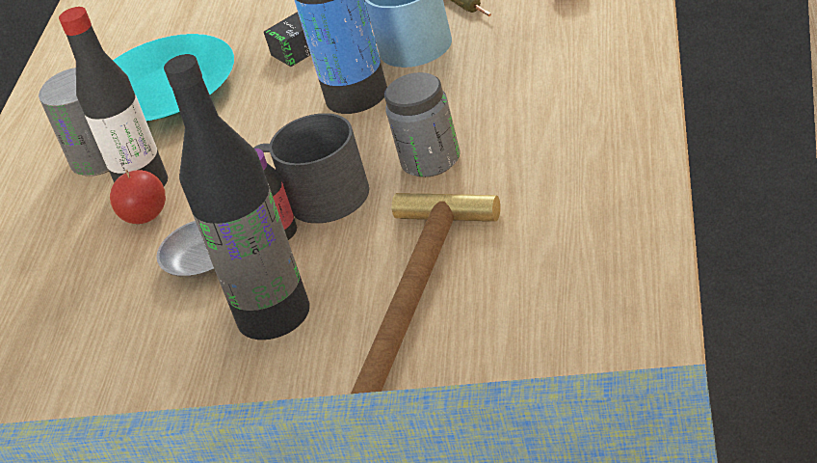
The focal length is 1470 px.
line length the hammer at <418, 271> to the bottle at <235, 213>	0.2m.
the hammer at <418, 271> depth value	1.4m.
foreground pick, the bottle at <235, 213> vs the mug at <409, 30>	The bottle.
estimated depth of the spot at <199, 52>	1.9m.
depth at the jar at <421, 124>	1.5m.
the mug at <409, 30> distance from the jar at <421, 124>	0.2m.
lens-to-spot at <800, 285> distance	2.6m.
